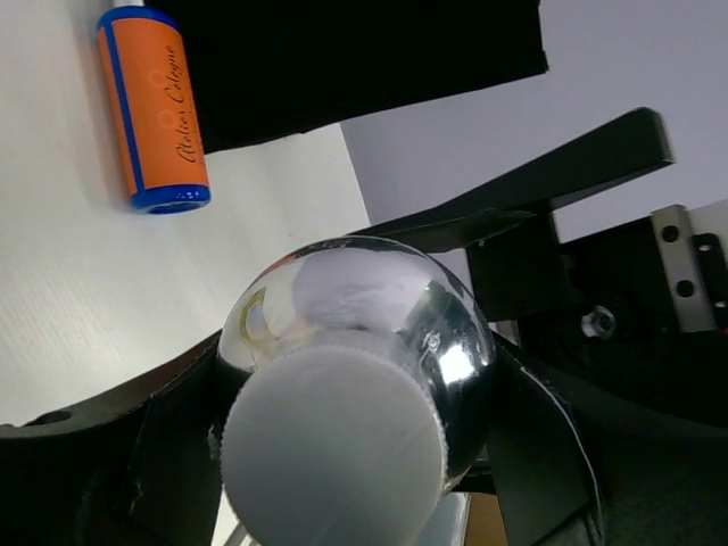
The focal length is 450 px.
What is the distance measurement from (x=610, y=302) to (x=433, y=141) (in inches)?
24.02

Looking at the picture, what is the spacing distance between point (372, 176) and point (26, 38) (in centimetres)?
56.8

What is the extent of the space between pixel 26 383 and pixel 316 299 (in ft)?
0.791

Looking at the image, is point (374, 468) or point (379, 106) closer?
point (374, 468)

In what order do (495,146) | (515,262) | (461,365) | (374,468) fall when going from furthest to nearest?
(495,146), (515,262), (461,365), (374,468)

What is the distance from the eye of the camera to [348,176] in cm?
69.5

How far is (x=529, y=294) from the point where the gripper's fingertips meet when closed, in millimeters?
87

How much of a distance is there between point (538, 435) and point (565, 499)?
1.4 cm

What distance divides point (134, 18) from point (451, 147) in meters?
0.530

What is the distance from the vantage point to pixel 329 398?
7.1 centimetres

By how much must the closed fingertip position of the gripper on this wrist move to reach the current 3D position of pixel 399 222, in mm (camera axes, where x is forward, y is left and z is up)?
(25, -15, 41)

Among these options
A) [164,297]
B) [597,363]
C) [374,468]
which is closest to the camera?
[374,468]

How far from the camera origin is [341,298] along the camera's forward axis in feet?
0.316

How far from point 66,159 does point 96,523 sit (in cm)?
29.3

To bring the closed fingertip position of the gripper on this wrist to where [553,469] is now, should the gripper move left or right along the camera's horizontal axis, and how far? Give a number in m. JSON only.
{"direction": "right", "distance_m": 0.037}

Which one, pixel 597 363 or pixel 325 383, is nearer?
pixel 325 383

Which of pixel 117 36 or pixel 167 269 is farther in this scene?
pixel 167 269

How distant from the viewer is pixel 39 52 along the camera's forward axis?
0.925ft

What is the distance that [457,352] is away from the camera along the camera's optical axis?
0.102 m

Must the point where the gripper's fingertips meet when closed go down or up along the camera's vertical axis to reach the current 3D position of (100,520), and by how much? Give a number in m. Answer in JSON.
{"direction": "down", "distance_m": 0.017}

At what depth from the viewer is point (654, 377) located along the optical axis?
0.156 m

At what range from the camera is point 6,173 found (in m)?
0.254

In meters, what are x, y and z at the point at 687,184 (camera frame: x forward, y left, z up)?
(0.647, -0.475, 0.136)

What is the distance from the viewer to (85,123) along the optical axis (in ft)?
0.994

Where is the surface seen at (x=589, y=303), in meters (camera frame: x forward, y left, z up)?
(0.185, -0.094, -0.011)

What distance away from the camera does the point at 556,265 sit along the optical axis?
0.184 meters

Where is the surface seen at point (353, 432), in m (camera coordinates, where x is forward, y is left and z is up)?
(0.071, 0.002, -0.025)
